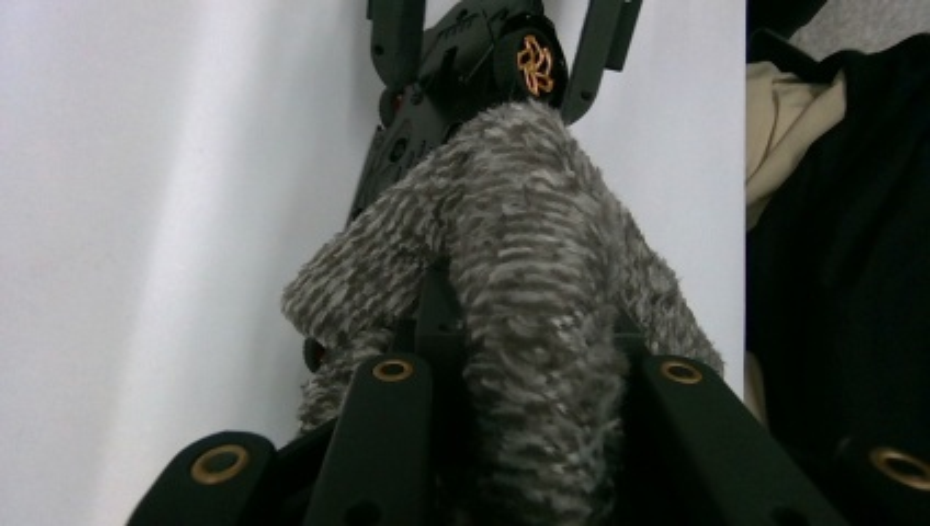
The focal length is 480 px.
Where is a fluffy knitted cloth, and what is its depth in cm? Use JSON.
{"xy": [505, 204], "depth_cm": 7.9}
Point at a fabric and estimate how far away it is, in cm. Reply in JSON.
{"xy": [838, 244], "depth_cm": 24.5}
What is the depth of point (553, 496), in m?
0.064
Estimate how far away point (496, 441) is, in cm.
6.9
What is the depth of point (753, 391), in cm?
28.4
